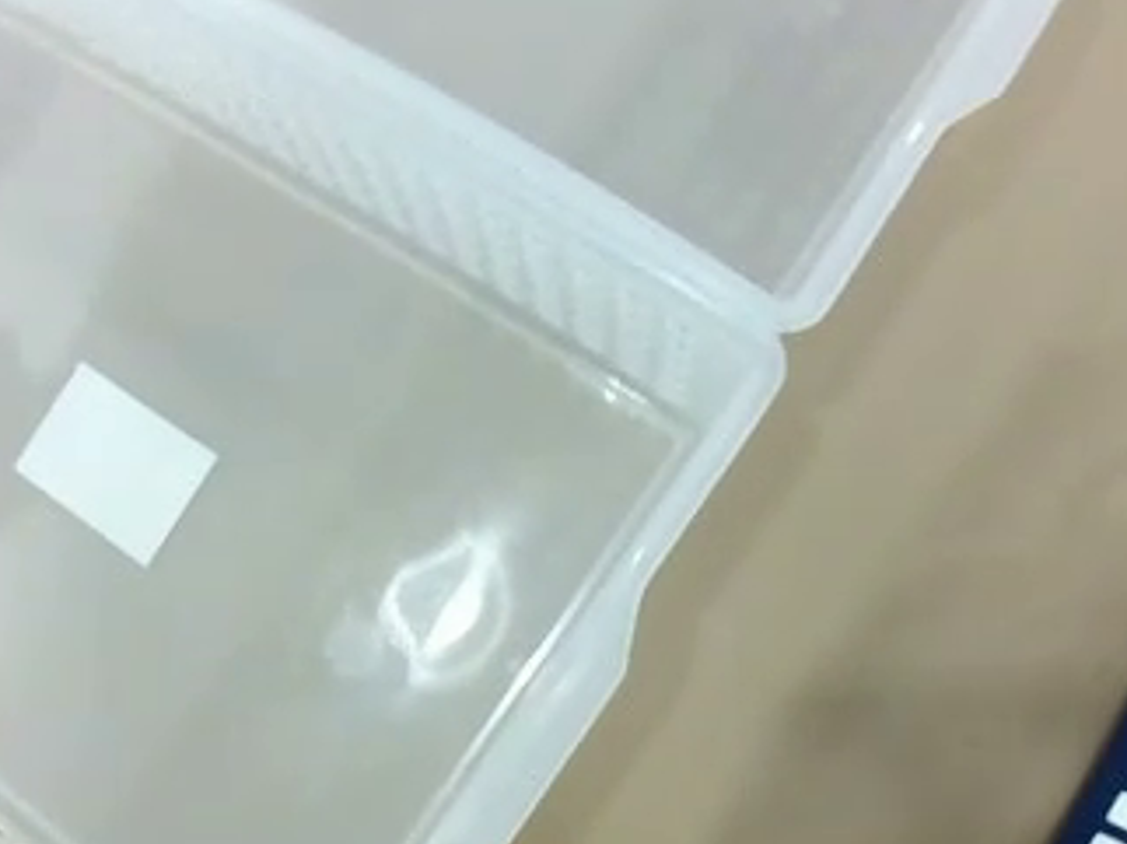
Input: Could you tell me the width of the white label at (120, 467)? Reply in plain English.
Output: Side to side, the width of the white label at (120, 467) is about 1.4 in.
